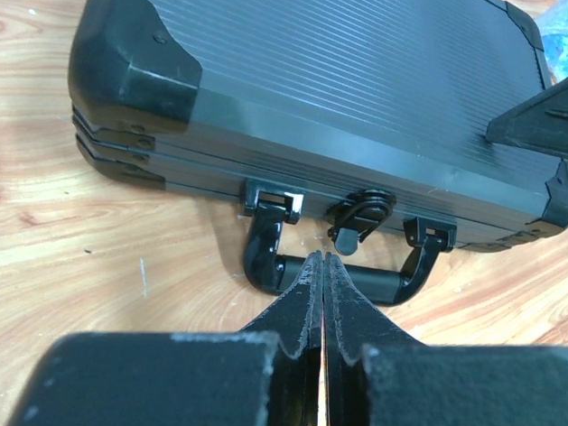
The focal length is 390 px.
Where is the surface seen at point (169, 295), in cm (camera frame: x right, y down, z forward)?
(-6.6, 4.8, 23.6)

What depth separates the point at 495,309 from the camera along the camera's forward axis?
0.326m

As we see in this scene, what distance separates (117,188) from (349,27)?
0.552 ft

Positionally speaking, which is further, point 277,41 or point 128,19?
point 277,41

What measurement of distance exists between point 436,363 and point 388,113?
0.201 metres

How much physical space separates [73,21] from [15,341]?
203 millimetres

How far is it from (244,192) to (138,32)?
0.094m

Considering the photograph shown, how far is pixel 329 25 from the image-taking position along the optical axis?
0.221 m

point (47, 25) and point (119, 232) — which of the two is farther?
point (47, 25)

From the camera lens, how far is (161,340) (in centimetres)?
3.6

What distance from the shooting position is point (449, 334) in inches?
11.77

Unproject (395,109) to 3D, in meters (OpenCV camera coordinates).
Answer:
(0.064, -0.059, 0.218)

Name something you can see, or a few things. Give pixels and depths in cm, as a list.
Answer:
- case (335,96): 20.3 cm

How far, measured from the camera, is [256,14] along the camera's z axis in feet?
0.662

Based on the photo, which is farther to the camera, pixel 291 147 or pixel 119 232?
pixel 119 232

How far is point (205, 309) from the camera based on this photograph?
240mm

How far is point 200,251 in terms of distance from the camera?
251 mm

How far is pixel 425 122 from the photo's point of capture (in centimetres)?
22.6
